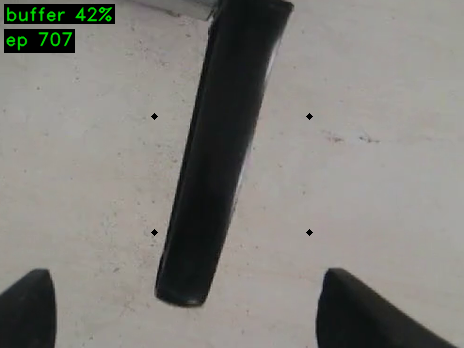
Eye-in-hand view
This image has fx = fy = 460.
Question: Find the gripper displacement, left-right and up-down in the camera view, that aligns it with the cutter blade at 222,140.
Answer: Approximately 0.7 cm to the right and 4.6 cm up.

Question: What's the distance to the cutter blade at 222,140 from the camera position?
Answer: Somewhere near 9.5 cm.

